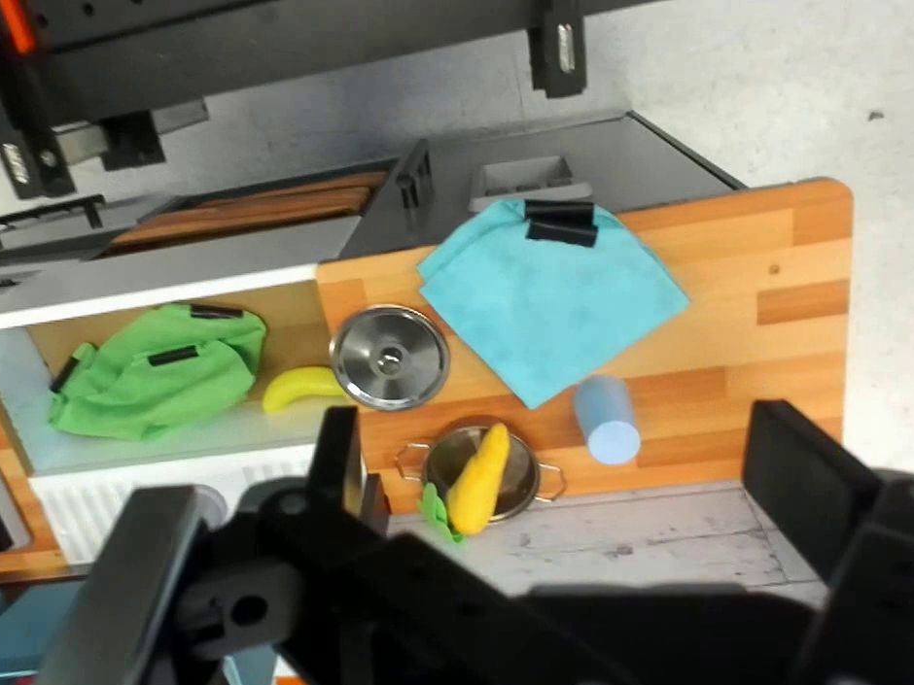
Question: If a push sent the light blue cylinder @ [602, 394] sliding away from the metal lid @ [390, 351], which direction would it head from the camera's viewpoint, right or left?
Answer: right

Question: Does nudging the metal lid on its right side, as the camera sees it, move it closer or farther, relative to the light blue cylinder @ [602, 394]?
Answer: farther

